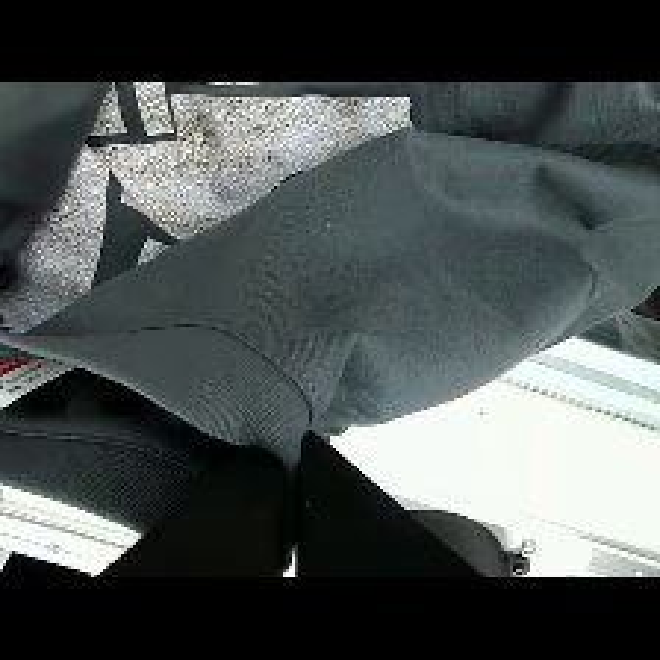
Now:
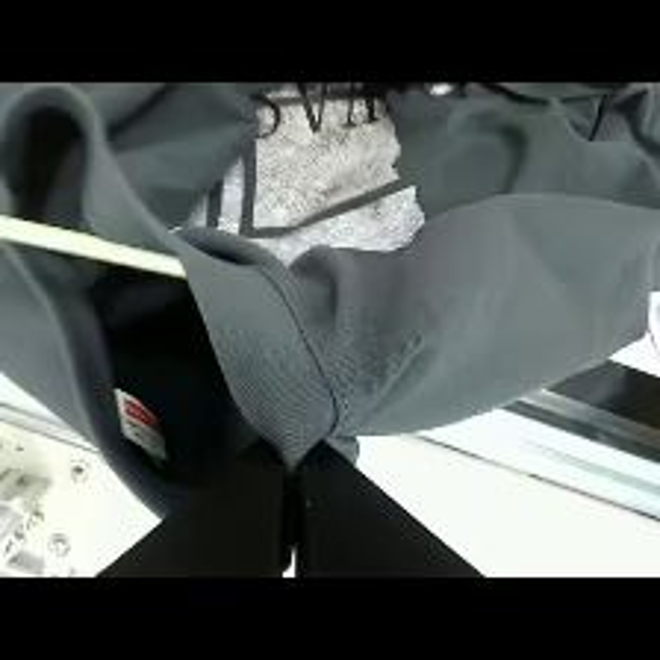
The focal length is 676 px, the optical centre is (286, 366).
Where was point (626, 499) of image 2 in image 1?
out of view
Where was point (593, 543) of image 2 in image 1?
[627, 477]
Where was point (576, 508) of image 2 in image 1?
[612, 438]
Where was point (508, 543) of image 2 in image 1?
[522, 477]
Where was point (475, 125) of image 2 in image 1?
out of view
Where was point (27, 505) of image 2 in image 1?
out of view
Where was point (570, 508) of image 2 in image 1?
[604, 438]
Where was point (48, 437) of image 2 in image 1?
out of view
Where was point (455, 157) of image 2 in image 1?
out of view
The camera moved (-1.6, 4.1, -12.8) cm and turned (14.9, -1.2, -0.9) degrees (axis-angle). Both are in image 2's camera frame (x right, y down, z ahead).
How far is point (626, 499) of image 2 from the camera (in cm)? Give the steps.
Match in image 1: out of view, so can't triangulate
Depth: about 48.5 cm
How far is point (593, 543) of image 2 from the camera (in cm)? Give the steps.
Match in image 1: (627, 477)
Lens distortion: small
With the camera's turn undone = (627, 477) rotated by (-14.9, 1.2, 0.9) degrees = (671, 679)
Parallax in y = 679 - 543 = 136 px
Pixels from centre = 679 - 366 = 313 px
Depth = (focal length * move down - pixels from centre * move ahead) / parallax = (676 * 4.1 - 313 * (-12.8)) / 136 = (2771.6 - (-4006.4)) / 136 = 6778 / 136 = 49.8 cm
